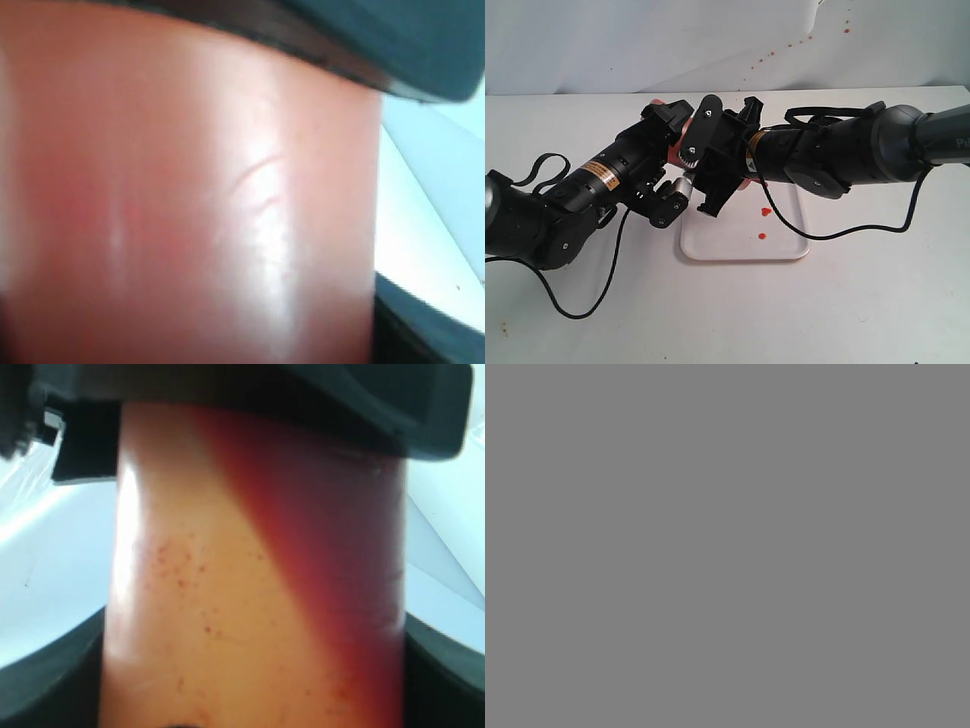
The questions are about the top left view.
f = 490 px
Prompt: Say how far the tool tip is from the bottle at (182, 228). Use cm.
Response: 6 cm

